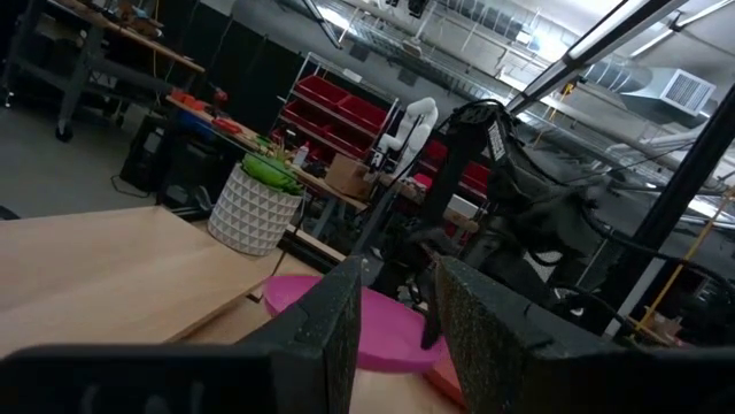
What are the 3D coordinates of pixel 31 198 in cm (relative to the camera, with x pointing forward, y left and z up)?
(175.3, 161.3, 5.5)

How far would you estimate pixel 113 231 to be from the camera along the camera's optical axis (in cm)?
42.2

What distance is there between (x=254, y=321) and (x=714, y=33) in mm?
3612

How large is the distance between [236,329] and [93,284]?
0.153 metres

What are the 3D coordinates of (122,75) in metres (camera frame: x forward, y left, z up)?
(2.755, 1.855, 1.007)

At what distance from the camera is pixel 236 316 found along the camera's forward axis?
44.5 cm

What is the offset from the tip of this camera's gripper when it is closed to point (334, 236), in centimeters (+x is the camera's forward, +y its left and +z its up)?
(278.0, 28.3, -18.5)

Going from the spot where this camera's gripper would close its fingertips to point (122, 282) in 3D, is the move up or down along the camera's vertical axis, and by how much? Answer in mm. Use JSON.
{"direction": "down", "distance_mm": 49}

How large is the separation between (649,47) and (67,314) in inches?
151.75

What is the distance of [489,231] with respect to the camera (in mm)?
433

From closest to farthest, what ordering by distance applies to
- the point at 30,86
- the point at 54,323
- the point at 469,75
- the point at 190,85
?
1. the point at 54,323
2. the point at 30,86
3. the point at 190,85
4. the point at 469,75

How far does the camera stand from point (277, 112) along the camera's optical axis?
3.449 m

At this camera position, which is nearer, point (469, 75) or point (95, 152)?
point (95, 152)

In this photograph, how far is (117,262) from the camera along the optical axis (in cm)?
37.1

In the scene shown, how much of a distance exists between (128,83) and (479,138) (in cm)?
321.0

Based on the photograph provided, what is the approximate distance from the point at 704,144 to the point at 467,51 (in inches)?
144.84

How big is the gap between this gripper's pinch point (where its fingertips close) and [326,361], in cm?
5.1

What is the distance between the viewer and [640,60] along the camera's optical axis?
3.046m

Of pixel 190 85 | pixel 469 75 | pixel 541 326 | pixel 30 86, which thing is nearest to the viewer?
pixel 541 326

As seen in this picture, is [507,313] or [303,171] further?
[303,171]

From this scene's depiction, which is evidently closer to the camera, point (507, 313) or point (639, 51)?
point (507, 313)

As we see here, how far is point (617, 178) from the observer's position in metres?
4.162

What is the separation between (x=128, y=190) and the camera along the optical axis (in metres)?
2.330

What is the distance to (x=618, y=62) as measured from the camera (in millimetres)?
2990

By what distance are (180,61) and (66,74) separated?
785 mm

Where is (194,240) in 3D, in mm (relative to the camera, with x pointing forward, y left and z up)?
(490, 232, -41)

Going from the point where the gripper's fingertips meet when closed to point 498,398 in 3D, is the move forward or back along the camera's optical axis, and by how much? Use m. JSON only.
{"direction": "back", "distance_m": 0.041}
